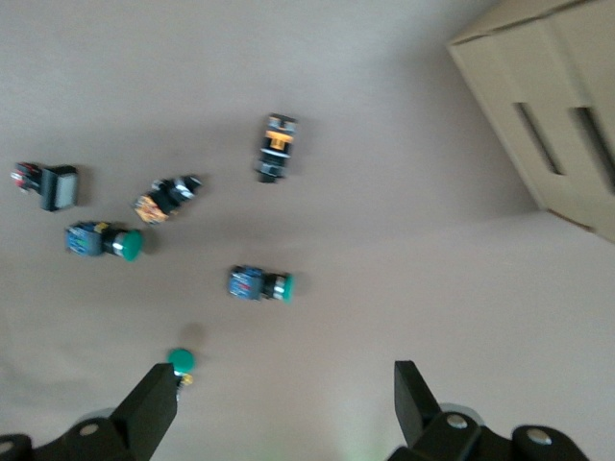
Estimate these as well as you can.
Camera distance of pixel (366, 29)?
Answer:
Looking through the camera, pixel (366, 29) is about 393mm away.
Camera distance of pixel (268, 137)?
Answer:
Looking through the camera, pixel (268, 137) is about 400mm away.
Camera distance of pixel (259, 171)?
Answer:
Looking through the camera, pixel (259, 171) is about 419mm away.
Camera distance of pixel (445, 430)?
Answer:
Looking through the camera, pixel (445, 430) is about 100mm away.
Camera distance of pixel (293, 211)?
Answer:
Looking through the camera, pixel (293, 211) is about 462mm away.
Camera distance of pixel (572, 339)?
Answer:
Looking through the camera, pixel (572, 339) is about 543mm away.
